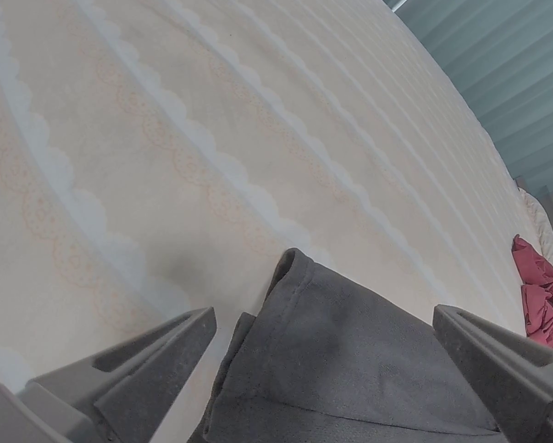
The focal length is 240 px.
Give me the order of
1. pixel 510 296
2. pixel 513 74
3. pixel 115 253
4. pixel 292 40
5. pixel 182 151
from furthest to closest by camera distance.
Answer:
pixel 513 74 → pixel 510 296 → pixel 292 40 → pixel 182 151 → pixel 115 253

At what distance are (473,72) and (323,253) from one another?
1.526 meters

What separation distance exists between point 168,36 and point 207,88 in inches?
2.45

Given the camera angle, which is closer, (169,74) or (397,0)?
(169,74)

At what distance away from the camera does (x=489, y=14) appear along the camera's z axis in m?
0.621

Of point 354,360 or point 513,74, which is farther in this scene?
point 513,74

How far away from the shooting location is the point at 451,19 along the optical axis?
763 mm

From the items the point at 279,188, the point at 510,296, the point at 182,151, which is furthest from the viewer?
the point at 510,296

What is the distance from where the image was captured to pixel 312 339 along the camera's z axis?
0.132 m

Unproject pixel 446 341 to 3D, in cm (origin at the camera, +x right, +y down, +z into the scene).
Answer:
(6.3, 4.9, 7.3)

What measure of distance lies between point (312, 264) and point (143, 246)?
0.095 metres

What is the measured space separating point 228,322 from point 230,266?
30 mm

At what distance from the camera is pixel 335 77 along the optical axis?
247 millimetres

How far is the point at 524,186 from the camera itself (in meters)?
1.042

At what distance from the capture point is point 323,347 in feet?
0.434

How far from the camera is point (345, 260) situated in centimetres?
16.9

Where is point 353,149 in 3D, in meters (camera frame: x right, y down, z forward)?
(0.074, -0.070, 0.217)

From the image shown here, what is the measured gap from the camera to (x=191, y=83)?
151 millimetres

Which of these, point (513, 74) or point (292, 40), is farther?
point (513, 74)

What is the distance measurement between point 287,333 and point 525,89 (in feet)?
5.548

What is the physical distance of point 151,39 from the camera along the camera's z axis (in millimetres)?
144

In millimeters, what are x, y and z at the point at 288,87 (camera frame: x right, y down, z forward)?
(8, -122, 199)

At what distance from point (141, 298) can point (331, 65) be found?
0.993ft
